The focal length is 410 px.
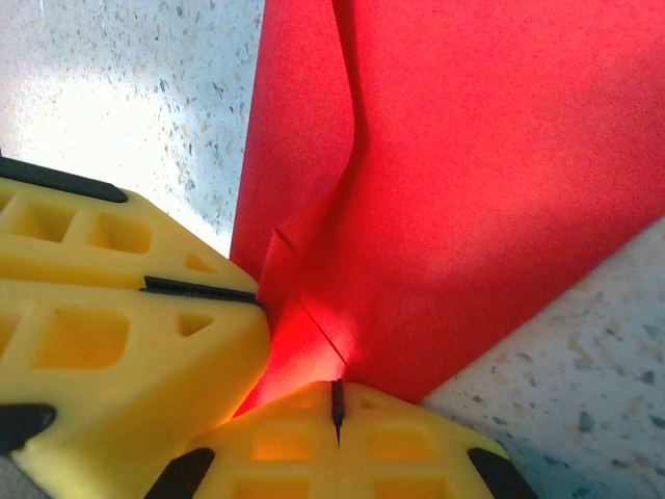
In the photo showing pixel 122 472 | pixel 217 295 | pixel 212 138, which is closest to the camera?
pixel 122 472

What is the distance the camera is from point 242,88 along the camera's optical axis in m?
0.109

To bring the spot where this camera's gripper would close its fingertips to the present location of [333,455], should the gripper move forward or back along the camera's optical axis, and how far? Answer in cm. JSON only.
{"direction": "back", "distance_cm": 3.2}

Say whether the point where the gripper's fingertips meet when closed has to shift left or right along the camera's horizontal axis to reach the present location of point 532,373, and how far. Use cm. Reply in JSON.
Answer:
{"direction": "right", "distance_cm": 3.0}

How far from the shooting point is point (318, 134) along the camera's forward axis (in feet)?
0.282

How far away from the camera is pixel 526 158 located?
0.058 m

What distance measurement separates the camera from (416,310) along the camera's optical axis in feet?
0.247

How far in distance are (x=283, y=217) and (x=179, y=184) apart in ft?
0.216

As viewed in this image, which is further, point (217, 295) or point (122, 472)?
point (217, 295)

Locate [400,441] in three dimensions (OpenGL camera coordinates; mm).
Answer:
(12, -33, -71)

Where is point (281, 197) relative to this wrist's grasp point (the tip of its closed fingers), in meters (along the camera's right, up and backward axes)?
(-0.014, 0.048, -0.005)

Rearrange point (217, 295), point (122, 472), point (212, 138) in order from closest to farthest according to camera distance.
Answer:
1. point (122, 472)
2. point (217, 295)
3. point (212, 138)

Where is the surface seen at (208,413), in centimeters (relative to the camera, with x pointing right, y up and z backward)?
(-2.1, -2.6, -6.6)

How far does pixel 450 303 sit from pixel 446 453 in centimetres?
2.4

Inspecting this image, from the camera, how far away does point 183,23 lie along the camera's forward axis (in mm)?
127

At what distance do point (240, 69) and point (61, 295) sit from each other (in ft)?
0.250

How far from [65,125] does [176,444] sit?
265mm

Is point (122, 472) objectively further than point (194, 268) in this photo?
No

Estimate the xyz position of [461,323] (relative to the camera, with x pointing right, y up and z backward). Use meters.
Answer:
(0.022, -0.012, -0.070)

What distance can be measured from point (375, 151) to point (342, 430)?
0.163 feet

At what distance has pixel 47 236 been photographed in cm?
7.4

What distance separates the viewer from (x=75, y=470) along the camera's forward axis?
0.046 meters

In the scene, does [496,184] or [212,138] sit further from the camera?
[212,138]

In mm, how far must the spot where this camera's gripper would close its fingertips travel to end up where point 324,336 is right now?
16

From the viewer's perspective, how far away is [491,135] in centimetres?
6.1

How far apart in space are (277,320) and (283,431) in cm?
3.2

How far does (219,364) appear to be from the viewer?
6.4 centimetres
